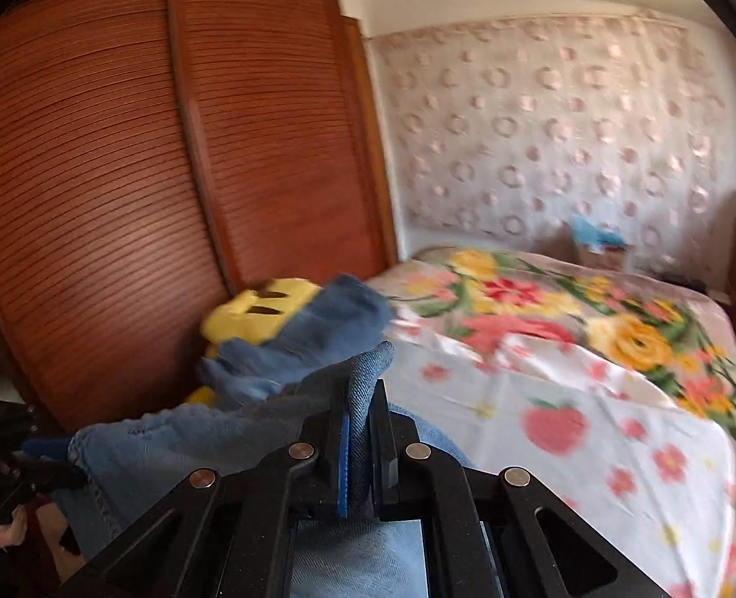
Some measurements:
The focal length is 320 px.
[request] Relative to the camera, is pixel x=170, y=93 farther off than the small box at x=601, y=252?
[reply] Nope.
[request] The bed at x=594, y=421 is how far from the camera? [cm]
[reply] 29.2 cm.
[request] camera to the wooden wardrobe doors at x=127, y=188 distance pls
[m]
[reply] 0.633 m.
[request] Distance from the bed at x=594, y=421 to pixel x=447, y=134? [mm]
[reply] 2094 mm.
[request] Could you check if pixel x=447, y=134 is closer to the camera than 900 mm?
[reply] Nope.
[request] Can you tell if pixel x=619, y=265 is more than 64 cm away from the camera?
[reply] Yep.
